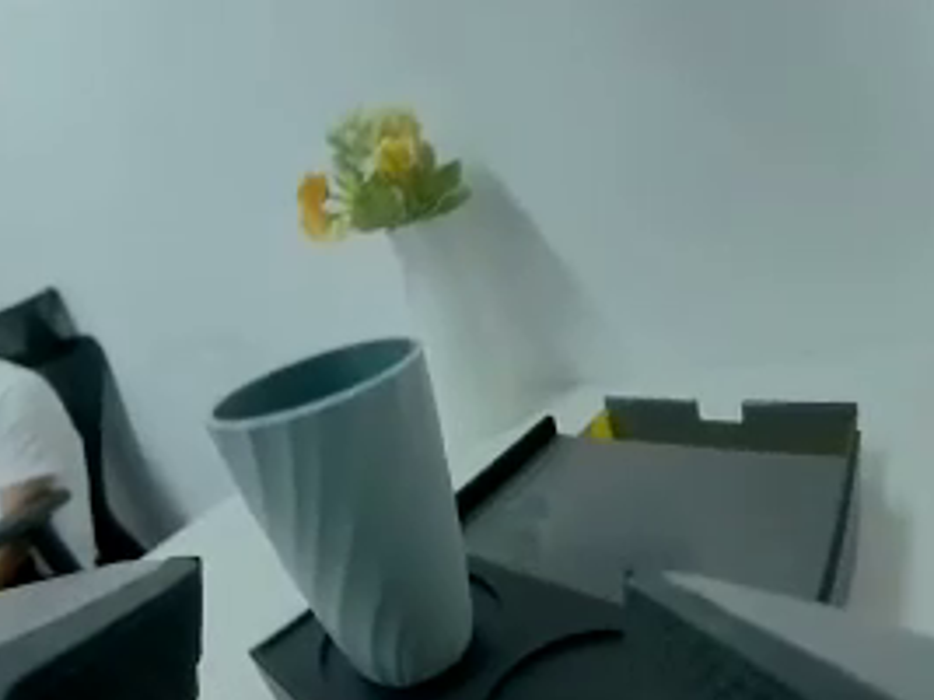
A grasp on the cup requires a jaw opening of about 6.2cm.
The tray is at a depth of 24.5cm.
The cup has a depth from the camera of 15.5cm.
